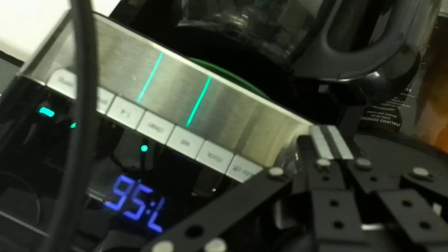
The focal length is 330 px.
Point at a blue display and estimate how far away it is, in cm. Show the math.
Location: (124, 182)
Opposite edges: (131, 219), (148, 187)
Size in pixels = √((148 − 131)² + (219 − 187)²) = 36 px
True size ≈ 1.6 cm
Depth = focal length × true size / size in pixels = 330 × 1.6 / 36 = 14.7 cm
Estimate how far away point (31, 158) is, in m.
0.152
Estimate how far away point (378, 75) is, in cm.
17.6
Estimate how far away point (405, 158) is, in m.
0.317
